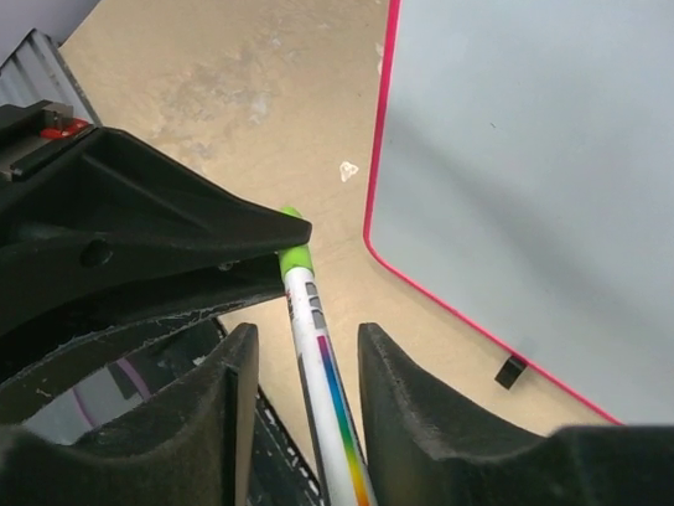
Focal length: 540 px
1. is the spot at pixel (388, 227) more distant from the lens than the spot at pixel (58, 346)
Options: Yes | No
Yes
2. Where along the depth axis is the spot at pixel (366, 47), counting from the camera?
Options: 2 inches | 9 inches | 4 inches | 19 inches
19 inches
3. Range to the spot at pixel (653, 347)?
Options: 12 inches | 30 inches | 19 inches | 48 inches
12 inches
